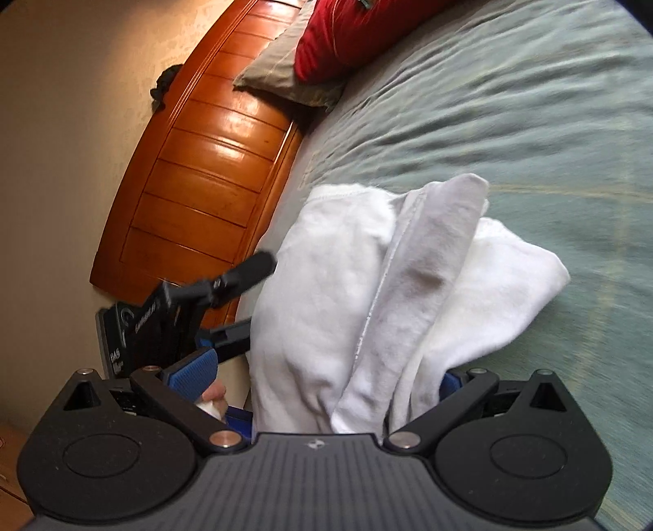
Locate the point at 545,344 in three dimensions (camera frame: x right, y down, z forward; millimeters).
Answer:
(132, 38, 135)

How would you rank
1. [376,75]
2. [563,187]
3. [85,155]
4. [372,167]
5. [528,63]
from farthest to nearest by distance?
[85,155], [376,75], [372,167], [528,63], [563,187]

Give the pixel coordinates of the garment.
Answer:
[367,294]

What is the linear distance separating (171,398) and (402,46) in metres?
0.691

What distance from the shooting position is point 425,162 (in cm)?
30.7

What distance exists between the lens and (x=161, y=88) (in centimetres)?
85.6

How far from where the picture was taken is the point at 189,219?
92.1 centimetres

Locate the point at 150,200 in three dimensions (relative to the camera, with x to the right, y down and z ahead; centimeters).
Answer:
(-55.6, -26.7, 89.0)

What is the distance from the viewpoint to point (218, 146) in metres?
0.926

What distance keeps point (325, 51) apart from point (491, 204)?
2.485ft

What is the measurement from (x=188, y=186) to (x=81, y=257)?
503 mm

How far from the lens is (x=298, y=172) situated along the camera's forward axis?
88.5 centimetres

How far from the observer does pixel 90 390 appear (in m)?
0.070

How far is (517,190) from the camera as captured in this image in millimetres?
184

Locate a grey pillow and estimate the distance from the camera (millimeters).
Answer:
(285, 78), 847 millimeters

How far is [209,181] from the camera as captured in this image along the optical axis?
0.927m

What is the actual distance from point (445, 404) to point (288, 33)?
122.7 centimetres

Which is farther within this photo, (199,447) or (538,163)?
(538,163)

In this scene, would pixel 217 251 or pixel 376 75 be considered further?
pixel 217 251

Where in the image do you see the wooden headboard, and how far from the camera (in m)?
[196, 180], 0.917 m
